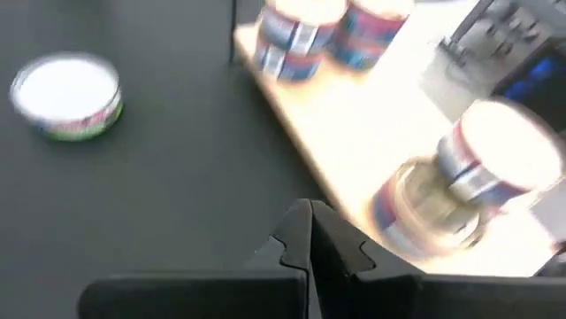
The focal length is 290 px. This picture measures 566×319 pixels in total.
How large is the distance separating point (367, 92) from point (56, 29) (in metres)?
0.40

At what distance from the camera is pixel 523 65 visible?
187.9 centimetres

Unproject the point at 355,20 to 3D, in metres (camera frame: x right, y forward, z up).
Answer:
(0.080, 0.328, 0.161)

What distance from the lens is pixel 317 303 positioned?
0.25m

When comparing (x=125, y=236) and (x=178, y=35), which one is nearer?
(x=125, y=236)

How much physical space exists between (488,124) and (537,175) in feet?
0.14

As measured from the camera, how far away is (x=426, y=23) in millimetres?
2416

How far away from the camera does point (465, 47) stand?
2.37 m

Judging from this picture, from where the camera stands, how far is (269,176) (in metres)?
0.31

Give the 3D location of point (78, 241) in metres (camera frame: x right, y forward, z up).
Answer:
(-0.171, 0.233, -0.066)

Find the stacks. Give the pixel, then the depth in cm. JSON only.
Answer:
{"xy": [478, 177], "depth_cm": 18.8}

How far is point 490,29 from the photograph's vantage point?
2517mm

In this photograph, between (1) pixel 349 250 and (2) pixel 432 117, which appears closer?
(1) pixel 349 250

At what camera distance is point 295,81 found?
330 millimetres

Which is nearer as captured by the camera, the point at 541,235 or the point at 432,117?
the point at 541,235

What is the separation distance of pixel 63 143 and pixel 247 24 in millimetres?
308

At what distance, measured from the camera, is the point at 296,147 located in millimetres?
340

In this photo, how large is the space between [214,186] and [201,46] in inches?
8.66
